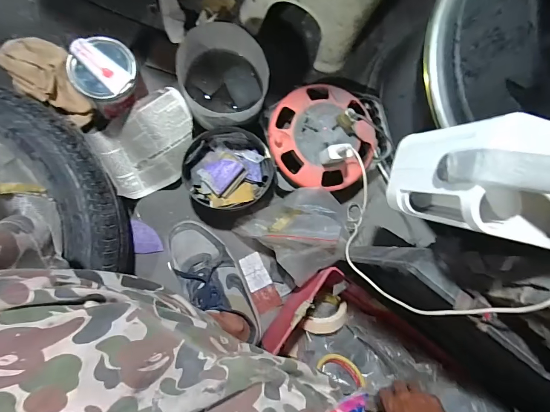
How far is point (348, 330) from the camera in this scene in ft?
2.160

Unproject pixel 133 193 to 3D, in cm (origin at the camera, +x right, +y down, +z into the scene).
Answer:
(-27.7, -2.5, 66.2)

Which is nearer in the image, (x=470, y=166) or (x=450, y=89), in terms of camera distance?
(x=470, y=166)

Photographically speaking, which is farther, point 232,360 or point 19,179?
point 19,179

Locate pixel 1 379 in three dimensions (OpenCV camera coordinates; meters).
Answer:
(-0.184, 0.118, 0.228)

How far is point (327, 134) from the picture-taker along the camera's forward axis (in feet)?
2.089

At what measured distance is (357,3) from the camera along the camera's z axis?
1.828 feet

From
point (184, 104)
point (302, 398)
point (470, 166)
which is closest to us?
point (470, 166)

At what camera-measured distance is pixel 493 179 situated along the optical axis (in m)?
0.253

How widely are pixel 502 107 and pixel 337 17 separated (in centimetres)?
30.6

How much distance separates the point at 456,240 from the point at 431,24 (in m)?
0.337

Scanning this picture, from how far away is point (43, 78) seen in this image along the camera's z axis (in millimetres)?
634

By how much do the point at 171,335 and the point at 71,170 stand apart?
0.350 m

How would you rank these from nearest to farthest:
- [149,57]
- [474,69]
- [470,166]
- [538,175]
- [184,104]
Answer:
1. [538,175]
2. [470,166]
3. [474,69]
4. [184,104]
5. [149,57]

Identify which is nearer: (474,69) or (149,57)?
(474,69)

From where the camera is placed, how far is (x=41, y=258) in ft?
1.274

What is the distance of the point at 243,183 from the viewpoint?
0.649 meters

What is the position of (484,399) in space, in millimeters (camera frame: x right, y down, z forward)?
(353, 326, 570)

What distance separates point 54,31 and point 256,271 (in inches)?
25.14

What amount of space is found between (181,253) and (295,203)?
0.748 ft

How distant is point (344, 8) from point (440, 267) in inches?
17.59

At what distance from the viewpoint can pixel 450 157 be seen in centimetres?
29.4

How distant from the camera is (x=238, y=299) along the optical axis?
60.8cm
